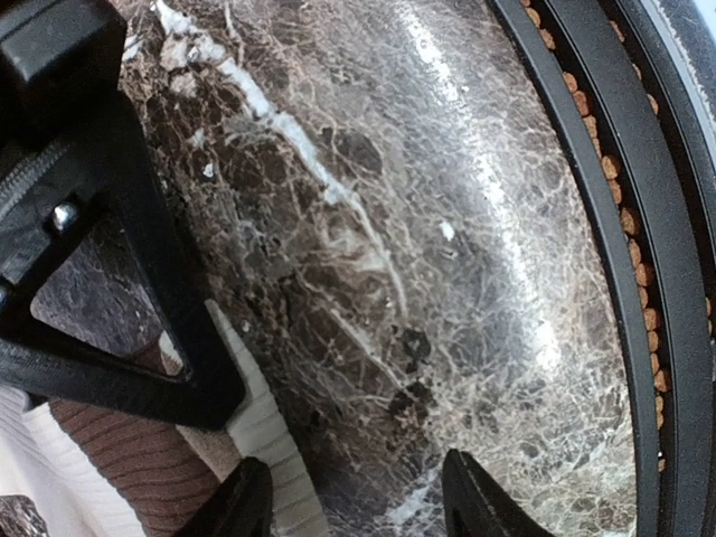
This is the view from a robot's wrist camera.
What distance is point (307, 483) from the camera at?
About 10.5 cm from the camera.
In this picture, how far from the camera is point (374, 55)?
Looks like 9.9 cm.
Work out how far point (266, 270) is from the camera's viewpoint.
It's 10.8 cm away.
For the log: distance between point (307, 483) and point (49, 459)?
roughly 11.9 cm
